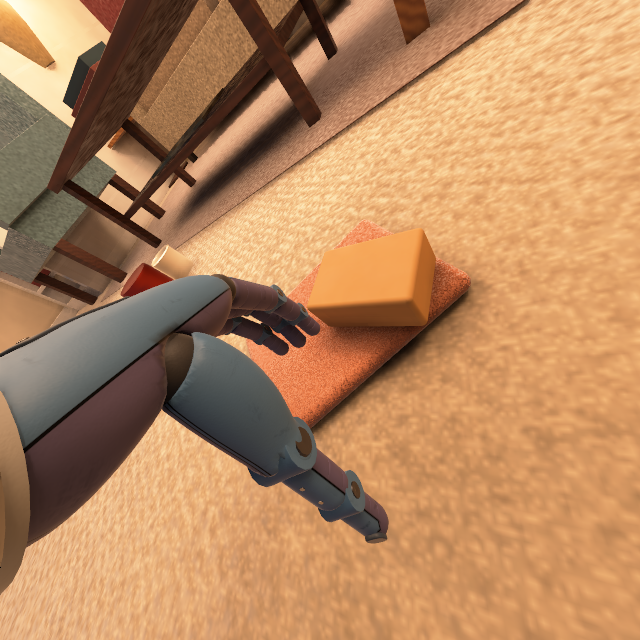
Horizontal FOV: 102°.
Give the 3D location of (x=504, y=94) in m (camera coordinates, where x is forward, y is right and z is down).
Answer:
(0.390, 0.280, -0.343)

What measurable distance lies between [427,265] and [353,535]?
272mm

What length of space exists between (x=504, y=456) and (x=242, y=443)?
220mm

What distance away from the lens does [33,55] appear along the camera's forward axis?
6.257ft

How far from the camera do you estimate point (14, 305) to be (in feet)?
6.919

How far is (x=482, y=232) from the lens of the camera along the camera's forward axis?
306mm

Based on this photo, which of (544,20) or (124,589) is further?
(544,20)

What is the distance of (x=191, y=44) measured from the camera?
65.40 inches

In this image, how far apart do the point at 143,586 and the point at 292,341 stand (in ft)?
1.473

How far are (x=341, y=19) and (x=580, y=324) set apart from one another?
6.379 feet

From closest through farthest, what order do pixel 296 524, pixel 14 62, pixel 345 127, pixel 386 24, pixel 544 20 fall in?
pixel 296 524 < pixel 544 20 < pixel 345 127 < pixel 386 24 < pixel 14 62

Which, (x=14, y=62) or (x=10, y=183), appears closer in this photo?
(x=10, y=183)

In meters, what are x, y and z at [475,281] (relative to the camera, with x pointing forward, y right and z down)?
(0.283, 0.172, -0.042)

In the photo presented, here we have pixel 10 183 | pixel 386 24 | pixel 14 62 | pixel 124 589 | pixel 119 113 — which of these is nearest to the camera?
pixel 124 589

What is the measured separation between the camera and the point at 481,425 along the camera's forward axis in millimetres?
222

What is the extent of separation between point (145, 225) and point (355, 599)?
2894 mm

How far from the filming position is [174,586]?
0.334 metres

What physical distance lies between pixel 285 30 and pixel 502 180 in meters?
0.978

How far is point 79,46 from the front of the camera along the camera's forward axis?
7.186 ft

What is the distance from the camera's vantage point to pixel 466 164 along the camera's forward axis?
14.60 inches

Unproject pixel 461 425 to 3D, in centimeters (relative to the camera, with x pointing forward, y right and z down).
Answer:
(23.0, 12.7, 9.5)

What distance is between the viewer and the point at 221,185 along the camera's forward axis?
1223 mm

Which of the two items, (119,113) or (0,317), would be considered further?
(0,317)
